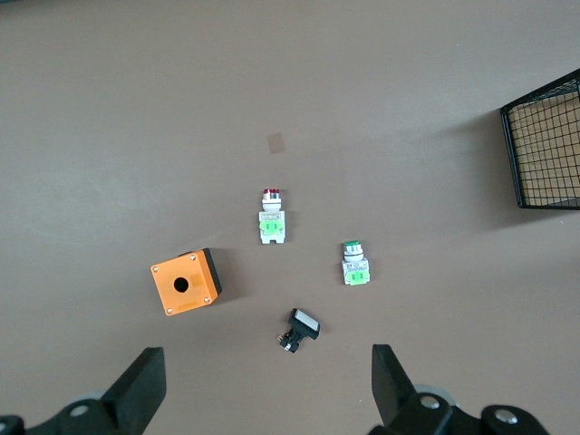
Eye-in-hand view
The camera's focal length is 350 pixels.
From this vantage point, how far off is pixel 58,231?
~56.8 centimeters
How far away from the viewer does pixel 520,100 sit?
~47.9 centimeters
I want to know how far pixel 419,182 is from the camera.
~53.8 centimeters
From where this photo was taken, how far away is pixel 399,265?
~54.7 centimeters
Is pixel 75,36 nearer the camera than pixel 381,368, or is it the reverse?
Pixel 381,368
need distance pixel 58,231 to pixel 399,265
~55.1 centimeters
Depth to pixel 452,173, please.
~53.5 centimeters
